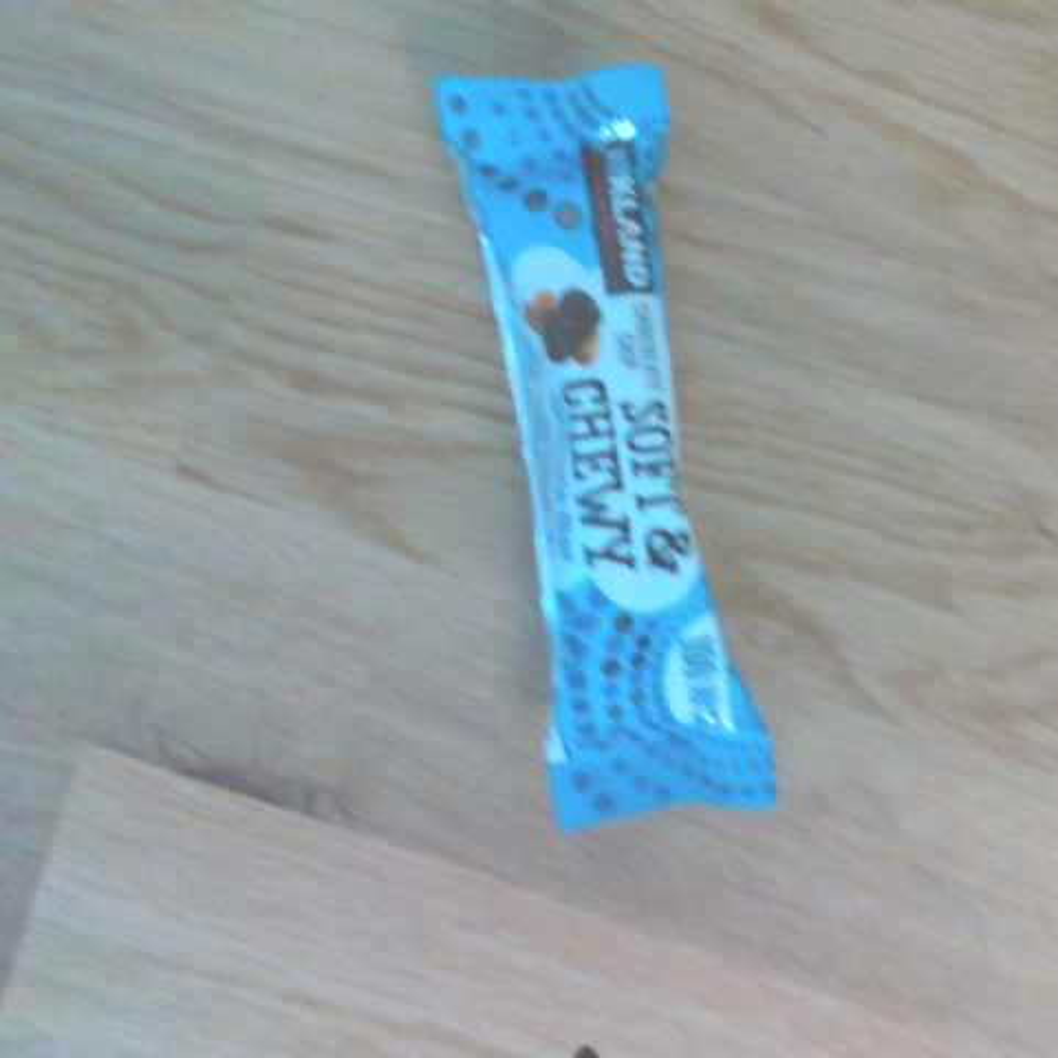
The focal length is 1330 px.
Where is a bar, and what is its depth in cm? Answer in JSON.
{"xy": [618, 448], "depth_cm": 24.1}
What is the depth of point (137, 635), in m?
0.249
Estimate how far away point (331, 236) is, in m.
0.255
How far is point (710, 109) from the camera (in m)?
0.262
